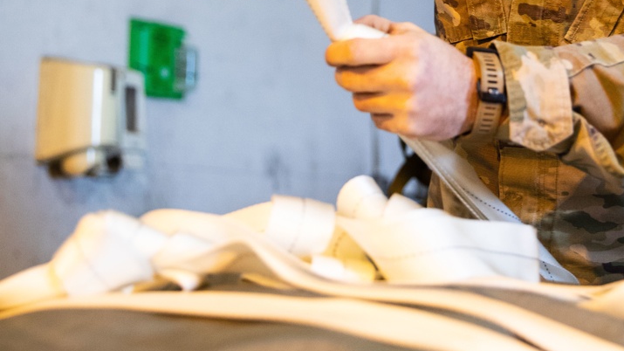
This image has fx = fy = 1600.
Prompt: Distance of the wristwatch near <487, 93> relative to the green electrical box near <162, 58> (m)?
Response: roughly 1.192 m

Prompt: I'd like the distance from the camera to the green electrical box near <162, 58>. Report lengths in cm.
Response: Depth: 256.9 cm.

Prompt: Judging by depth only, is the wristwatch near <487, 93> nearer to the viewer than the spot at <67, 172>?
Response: Yep

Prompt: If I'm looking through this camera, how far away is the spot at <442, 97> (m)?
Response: The camera is 1.458 m from the spot at <442, 97>.

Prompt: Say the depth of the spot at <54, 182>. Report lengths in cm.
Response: Close to 236.3 cm.

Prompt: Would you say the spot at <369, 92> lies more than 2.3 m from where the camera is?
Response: Nope

